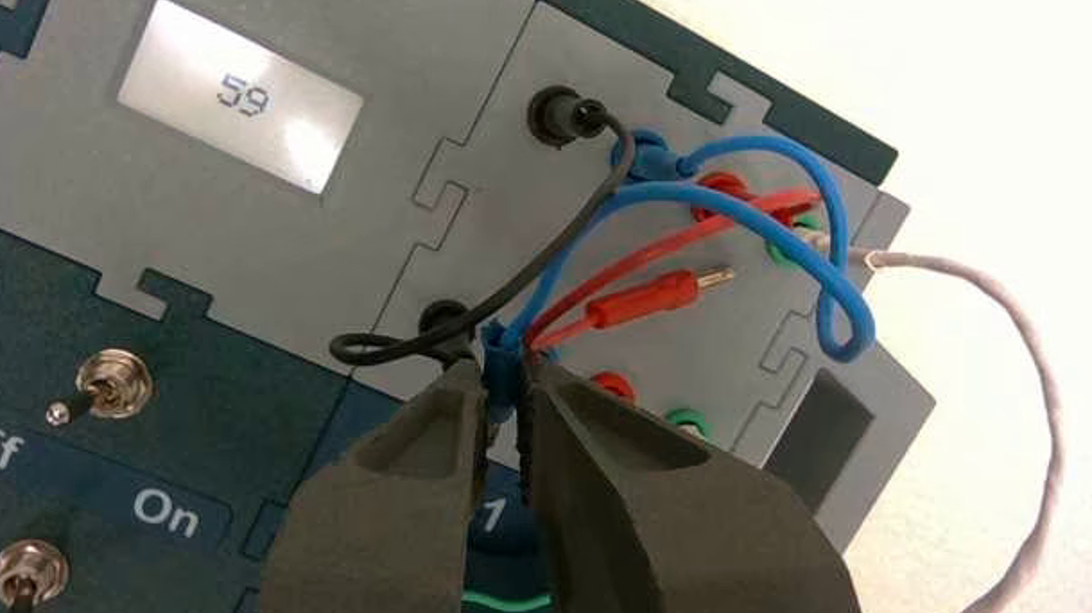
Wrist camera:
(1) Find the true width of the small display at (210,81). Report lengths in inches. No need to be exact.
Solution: 1 inch wide.
